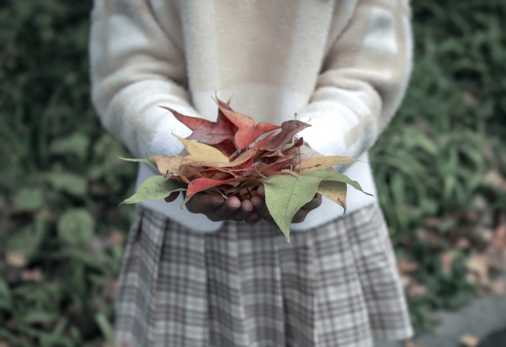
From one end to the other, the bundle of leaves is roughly 265 millimetres.
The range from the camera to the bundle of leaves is 823 millimetres.
